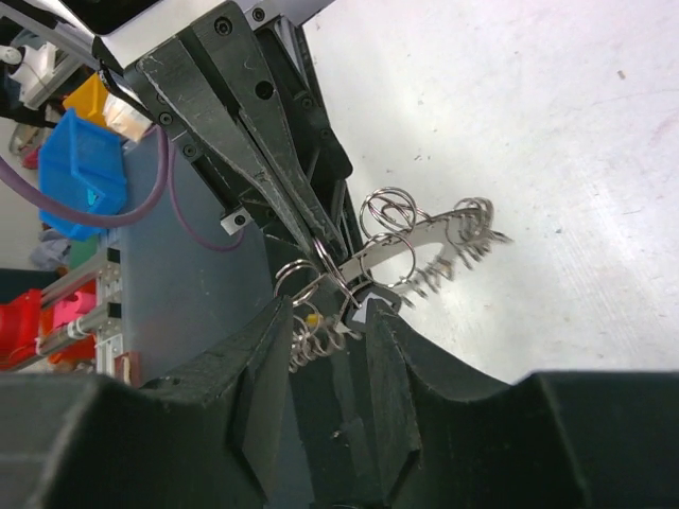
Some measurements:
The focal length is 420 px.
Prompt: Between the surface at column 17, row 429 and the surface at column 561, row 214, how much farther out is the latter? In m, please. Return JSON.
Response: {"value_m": 0.416}

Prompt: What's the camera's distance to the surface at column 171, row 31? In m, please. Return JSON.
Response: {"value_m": 0.189}

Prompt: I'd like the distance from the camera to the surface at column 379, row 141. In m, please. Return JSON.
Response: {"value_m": 0.597}

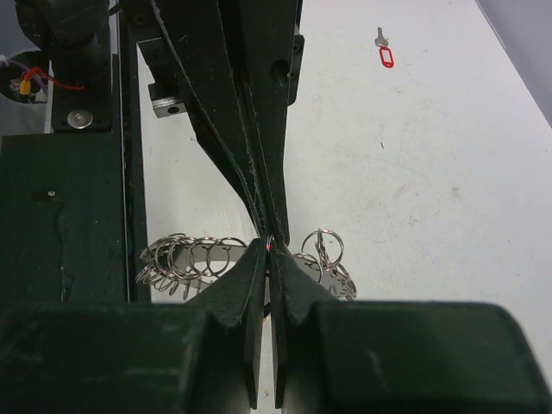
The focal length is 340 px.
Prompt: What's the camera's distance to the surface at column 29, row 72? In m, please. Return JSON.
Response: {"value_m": 0.414}

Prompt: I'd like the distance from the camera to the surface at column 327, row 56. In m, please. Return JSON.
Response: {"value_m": 0.574}

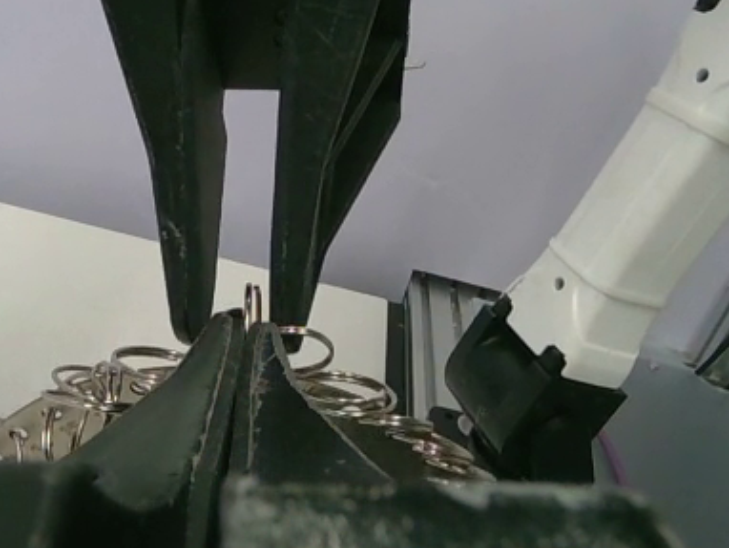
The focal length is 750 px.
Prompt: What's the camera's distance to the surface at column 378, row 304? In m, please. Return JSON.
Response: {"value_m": 0.712}

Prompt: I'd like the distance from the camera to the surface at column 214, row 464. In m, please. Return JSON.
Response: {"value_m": 0.079}

